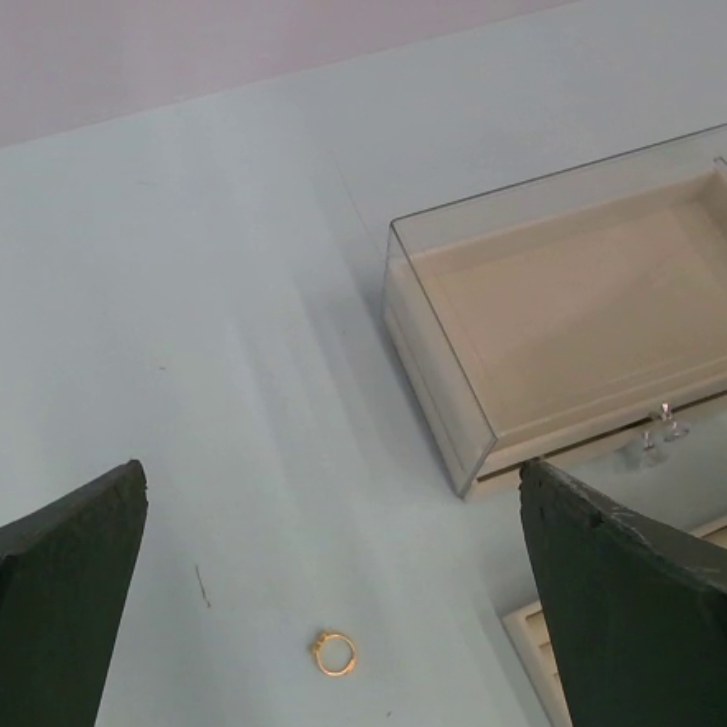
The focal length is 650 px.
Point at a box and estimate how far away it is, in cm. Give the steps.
Position in the image: (574, 300)
Edge pixels: (580, 167), (667, 404)
Size in the image = √((667 − 580)² + (404 − 167)²) = 252 px
True size ≈ 14.7 cm
Depth = focal length × true size / size in the image = 650 × 14.7 / 252 = 37.9 cm
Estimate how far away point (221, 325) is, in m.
0.441
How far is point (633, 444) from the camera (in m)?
0.400
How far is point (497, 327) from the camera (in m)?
0.388
